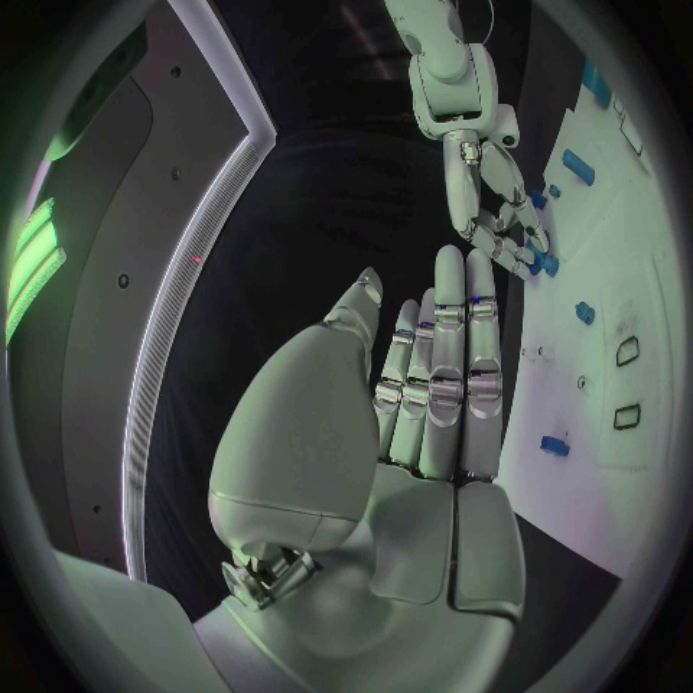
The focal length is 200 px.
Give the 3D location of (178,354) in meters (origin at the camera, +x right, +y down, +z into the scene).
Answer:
(-1.056, 0.032, 0.932)

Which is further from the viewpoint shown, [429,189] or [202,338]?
[202,338]

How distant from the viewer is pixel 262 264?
2.829 feet

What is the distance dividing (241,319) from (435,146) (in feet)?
3.907

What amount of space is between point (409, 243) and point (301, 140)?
1.104 m

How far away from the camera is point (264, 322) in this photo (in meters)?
0.779

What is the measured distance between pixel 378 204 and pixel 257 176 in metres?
0.988

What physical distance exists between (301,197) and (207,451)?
3.654 feet

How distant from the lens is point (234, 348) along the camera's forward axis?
31.43 inches

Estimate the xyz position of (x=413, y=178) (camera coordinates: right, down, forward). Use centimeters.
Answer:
(28.9, -61.7, 73.8)

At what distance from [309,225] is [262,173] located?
2.442 feet

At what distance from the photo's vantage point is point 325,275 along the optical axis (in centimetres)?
74.9

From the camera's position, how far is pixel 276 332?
75.3 cm

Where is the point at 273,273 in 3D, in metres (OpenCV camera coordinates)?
(-0.346, -0.270, 0.827)

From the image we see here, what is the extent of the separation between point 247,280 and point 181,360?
597 mm

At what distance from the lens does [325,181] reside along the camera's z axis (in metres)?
0.876

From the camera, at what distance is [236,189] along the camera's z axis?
107.7cm

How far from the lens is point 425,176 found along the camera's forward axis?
72.4 centimetres

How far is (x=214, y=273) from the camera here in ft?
3.203

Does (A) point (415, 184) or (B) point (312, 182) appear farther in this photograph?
(B) point (312, 182)
